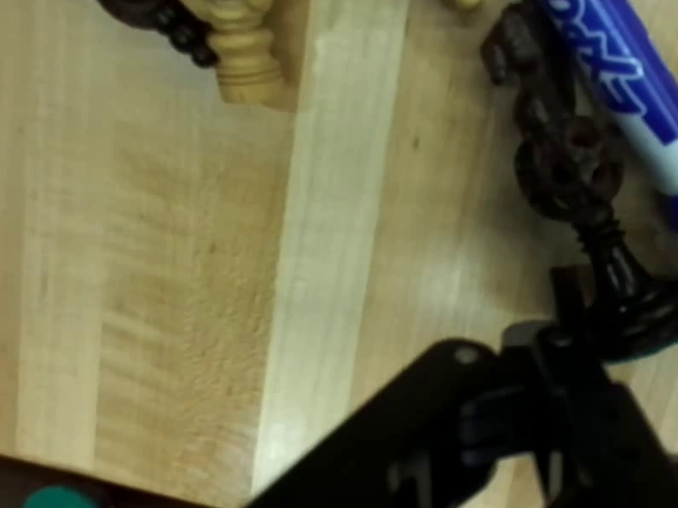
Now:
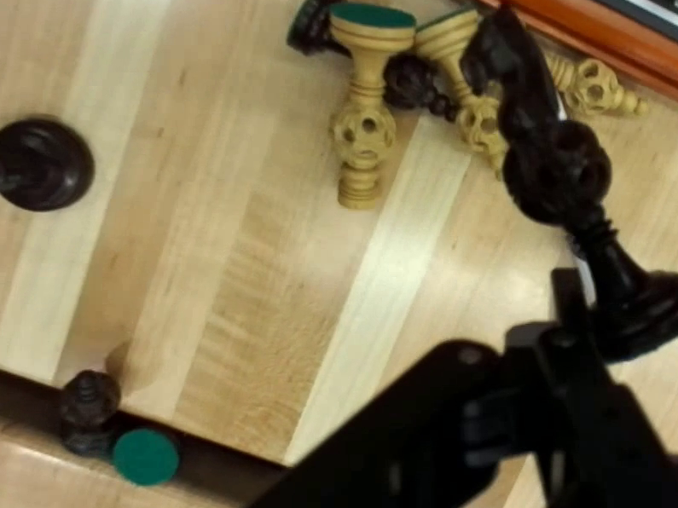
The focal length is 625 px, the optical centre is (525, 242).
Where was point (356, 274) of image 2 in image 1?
[283, 215]
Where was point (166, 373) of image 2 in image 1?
[70, 404]
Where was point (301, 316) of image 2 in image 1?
[222, 294]
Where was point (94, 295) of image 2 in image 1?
out of view
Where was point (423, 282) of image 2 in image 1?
[382, 211]
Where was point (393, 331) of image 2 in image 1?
[356, 297]
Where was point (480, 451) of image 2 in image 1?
on the gripper
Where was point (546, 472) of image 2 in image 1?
on the gripper
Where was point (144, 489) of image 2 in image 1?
out of view
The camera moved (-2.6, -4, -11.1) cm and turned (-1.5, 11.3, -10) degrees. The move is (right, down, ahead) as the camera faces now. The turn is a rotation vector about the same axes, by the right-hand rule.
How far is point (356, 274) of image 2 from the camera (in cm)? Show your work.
Same point in image 1: (283, 215)
Lens distortion: small
Corrected for the turn = (283, 215) rotated by (1.5, -11.3, 10) degrees = (138, 137)
Shift in x = 138 - 356 = -218 px
Pixels from centre = 138 - 525 = -387 px
Depth = (focal length * move right - pixels from centre * move ahead) / shift = (625 * (-2.6) - (-387) * (-11.1)) / (-218) = (-1625 - 4295.7) / (-218) = -5920.7 / (-218) = 27.2 cm
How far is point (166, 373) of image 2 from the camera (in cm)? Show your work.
Same point in image 1: (70, 404)
Lens distortion: small
Corrected for the turn = (70, 404) rotated by (1.5, -11.3, 10) degrees = (-176, 308)
Shift in x = -176 - 166 = -342 px
Pixels from centre = -176 - 525 = -701 px
Depth = (focal length * move right - pixels from centre * move ahead) / shift = (625 * (-2.6) - (-701) * (-11.1)) / (-342) = (-1625 - 7781.1) / (-342) = -9406.1 / (-342) = 27.5 cm
